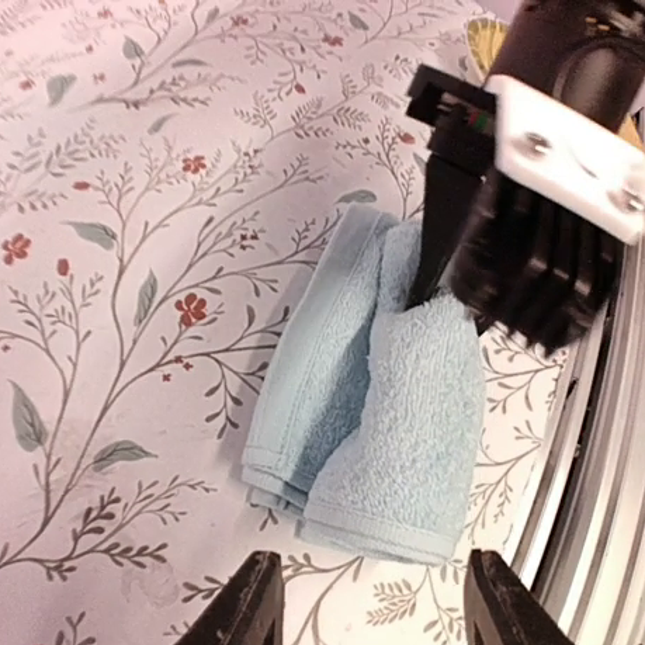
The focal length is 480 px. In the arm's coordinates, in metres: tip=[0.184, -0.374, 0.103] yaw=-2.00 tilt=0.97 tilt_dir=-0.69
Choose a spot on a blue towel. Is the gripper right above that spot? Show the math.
Blue towel: at (375, 477)
Spot straight below the gripper: (290, 563)
Error right in the image ≈ 0.017 m
Error up in the image ≈ 0.030 m
Image right, in the arm's axes = (cos(yaw), sin(yaw)) = (cos(-2.00), sin(-2.00)) = (-0.416, -0.909)
Image up, in the arm's axes = (-sin(yaw), cos(yaw)) = (0.909, -0.416)
Move = error right · image right + error up · image up = 0.017 · (-0.416, -0.909) + 0.030 · (0.909, -0.416) = (0.020, -0.028) m
New position = tip + move = (0.184, -0.374) + (0.020, -0.028) = (0.204, -0.402) m
Length of the move = √(0.020² + (-0.028)²) = 0.034 m
Lined up (within 0.02 m)? 0.034 ≥ 0.02, so no
